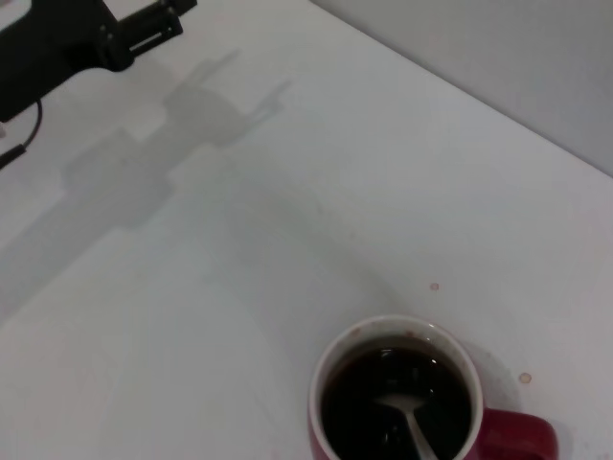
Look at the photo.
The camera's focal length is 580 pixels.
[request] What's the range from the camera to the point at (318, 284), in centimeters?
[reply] 38.9 centimeters.
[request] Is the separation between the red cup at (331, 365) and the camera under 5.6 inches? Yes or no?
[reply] No.
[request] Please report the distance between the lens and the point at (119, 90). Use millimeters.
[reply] 524 millimeters.
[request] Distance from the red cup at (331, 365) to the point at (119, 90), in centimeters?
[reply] 35.2 centimeters.
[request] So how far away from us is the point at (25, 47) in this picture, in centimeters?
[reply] 36.6 centimeters.
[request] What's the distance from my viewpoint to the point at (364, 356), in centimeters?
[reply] 30.4 centimeters.
